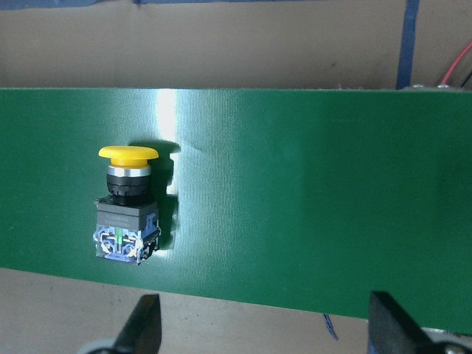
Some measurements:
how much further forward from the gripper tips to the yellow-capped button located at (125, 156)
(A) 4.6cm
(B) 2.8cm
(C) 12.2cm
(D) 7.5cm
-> (D)
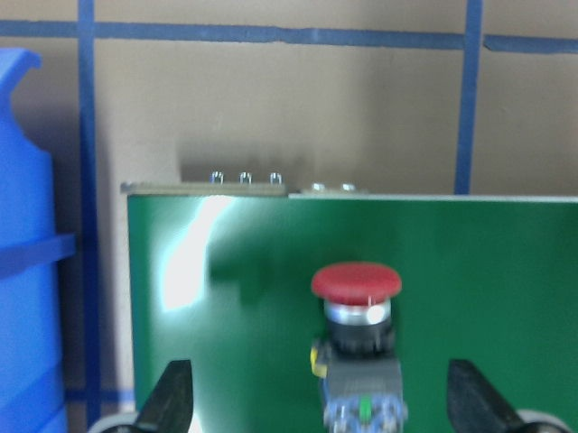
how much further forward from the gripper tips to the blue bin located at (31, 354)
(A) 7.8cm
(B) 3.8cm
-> (A)
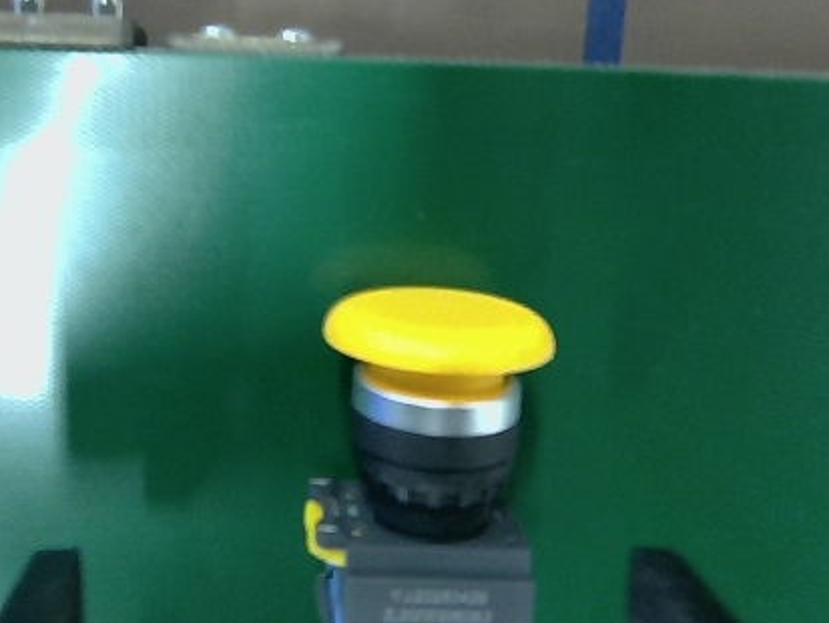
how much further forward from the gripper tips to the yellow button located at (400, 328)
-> 1.3cm
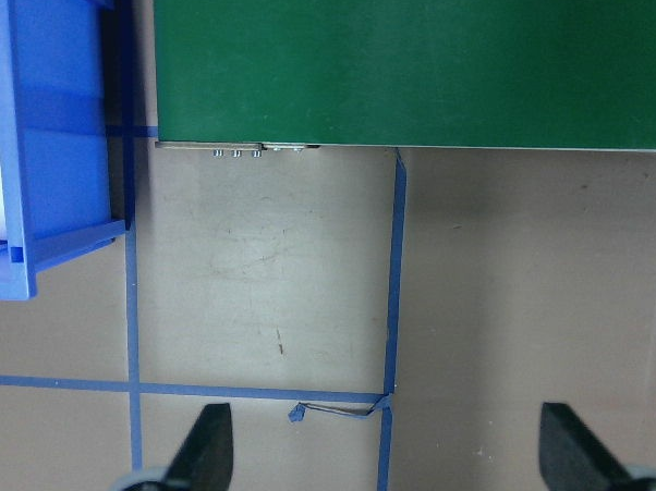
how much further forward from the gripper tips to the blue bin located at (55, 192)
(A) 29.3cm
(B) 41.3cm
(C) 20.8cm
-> (C)
